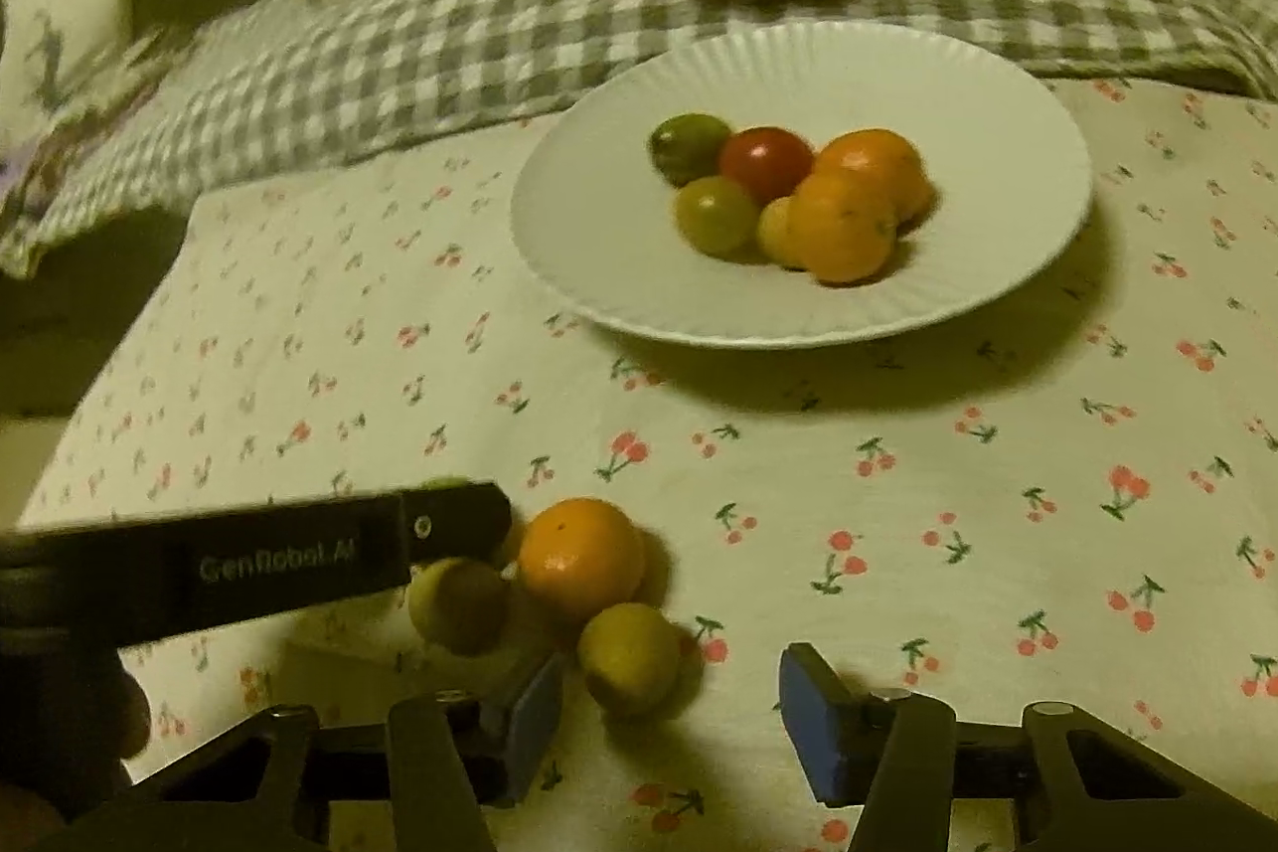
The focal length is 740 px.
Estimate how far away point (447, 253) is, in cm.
32.0
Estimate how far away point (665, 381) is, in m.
0.239
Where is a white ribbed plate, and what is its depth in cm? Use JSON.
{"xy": [1002, 149], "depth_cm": 23.6}
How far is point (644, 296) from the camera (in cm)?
22.8
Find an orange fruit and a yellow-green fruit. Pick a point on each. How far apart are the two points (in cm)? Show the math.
Orange fruit: pixel (582, 553), depth ~ 18.8 cm
Yellow-green fruit: pixel (626, 647), depth ~ 17.4 cm
Gap in the image plane ~ 2.4 cm
Depth gap = 18.8 - 17.4 = 1.4 cm
Total distance = sqrt(gap in the image plane**2 + depth gap**2) = sqrt(2.4**2 + 1.4**2) = 2.8 cm
